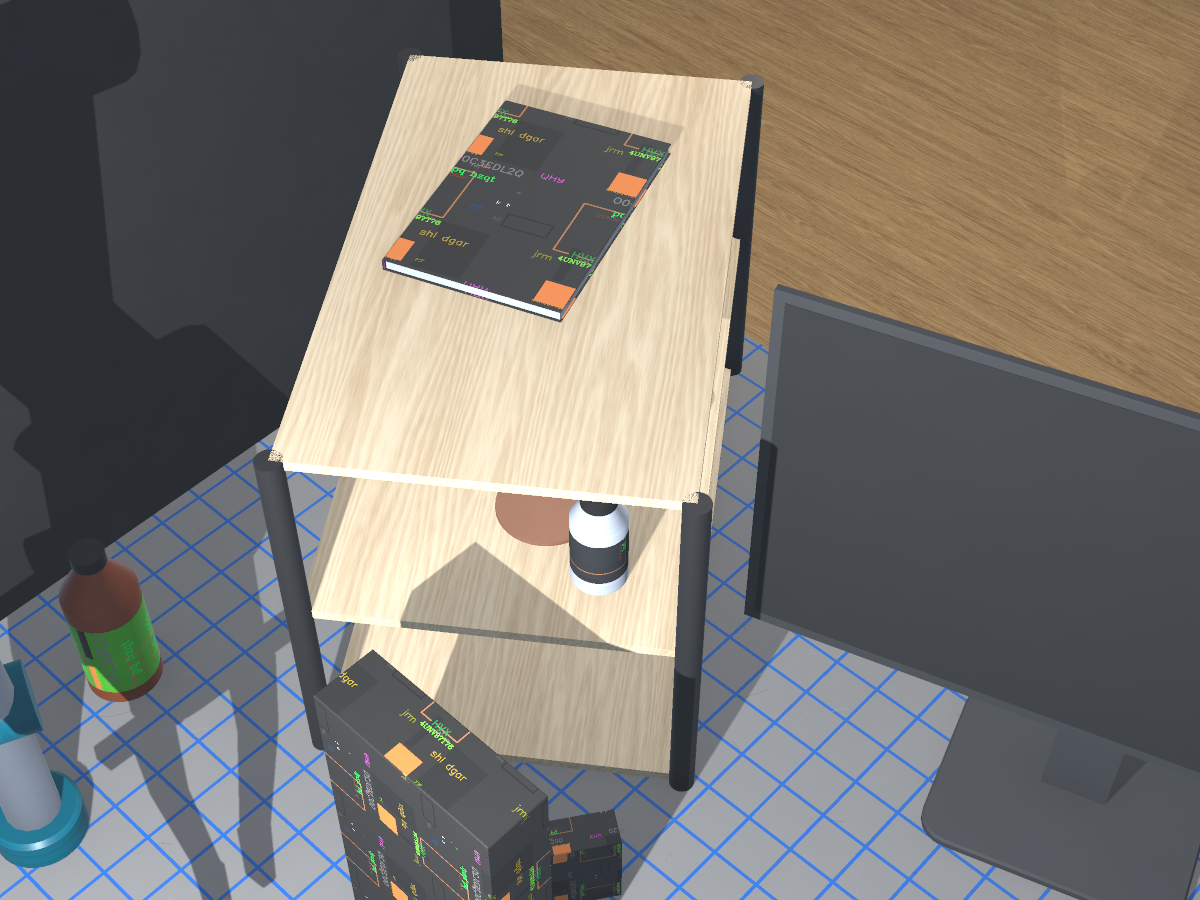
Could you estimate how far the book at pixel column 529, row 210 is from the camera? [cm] 148 cm
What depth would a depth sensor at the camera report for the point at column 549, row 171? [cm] 152 cm
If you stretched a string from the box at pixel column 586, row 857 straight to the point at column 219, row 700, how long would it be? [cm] 39 cm
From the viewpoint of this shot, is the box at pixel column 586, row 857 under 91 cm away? No
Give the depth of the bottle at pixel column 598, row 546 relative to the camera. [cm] 140 cm
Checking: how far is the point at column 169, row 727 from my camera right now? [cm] 159 cm
